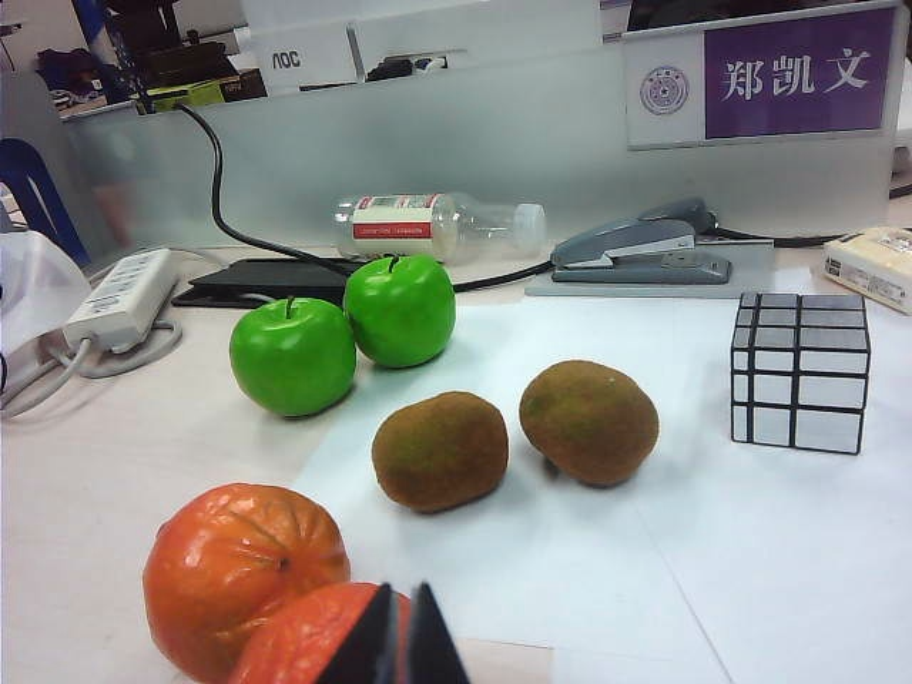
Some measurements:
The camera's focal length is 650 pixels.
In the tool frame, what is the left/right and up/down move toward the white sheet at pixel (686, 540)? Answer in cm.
The gripper should go 10.4 centimeters right and 14.4 centimeters down.

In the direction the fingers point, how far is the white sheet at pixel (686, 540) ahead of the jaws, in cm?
Roughly 13.9 centimeters ahead of the tips.

